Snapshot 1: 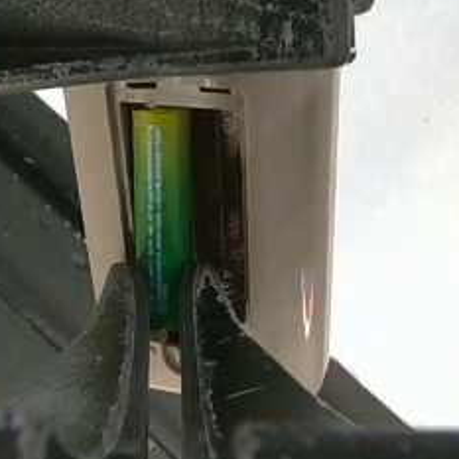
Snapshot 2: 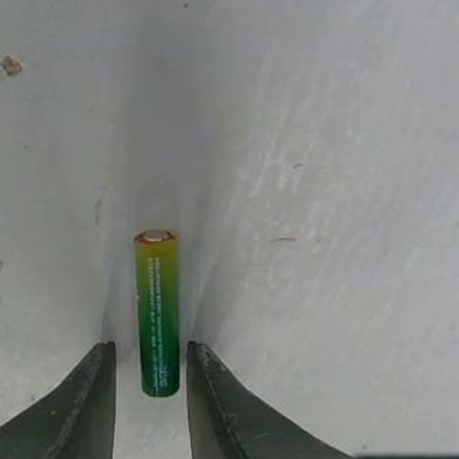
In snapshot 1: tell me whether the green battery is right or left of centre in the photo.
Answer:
left
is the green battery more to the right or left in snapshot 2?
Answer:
left
